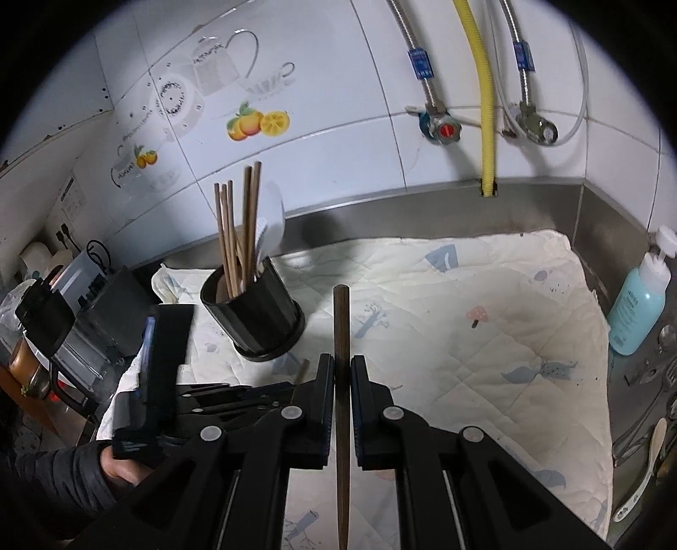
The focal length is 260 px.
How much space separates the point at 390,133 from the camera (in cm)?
29.7

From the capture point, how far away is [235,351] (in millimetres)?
361

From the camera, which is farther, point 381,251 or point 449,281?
point 381,251

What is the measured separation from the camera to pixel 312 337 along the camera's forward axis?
1.123 ft

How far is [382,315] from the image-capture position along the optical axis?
0.333m

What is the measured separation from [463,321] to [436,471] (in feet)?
0.862

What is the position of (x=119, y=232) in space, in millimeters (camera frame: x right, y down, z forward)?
(-562, -153, 473)

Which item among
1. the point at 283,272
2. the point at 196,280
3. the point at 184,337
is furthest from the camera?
the point at 196,280

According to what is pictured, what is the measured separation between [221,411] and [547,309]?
0.355 metres

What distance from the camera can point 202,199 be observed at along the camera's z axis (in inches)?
15.78

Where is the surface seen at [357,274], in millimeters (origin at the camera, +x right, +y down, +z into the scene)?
(27, -27, 393)

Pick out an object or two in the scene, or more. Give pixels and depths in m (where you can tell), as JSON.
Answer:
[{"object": "darker chopstick", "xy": [341, 322], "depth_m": 0.135}, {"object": "holder", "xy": [254, 313], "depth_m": 0.290}, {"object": "blue soap bottle", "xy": [639, 313]}, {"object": "yellow hose", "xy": [487, 97], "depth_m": 0.214}, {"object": "mat", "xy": [466, 317], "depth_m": 0.287}]

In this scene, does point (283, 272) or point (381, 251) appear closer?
point (381, 251)

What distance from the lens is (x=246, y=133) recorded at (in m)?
0.314

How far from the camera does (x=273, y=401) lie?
7.96 inches

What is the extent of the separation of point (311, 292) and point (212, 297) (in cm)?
15.5

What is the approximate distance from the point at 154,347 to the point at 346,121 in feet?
1.094

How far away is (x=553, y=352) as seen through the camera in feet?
0.676
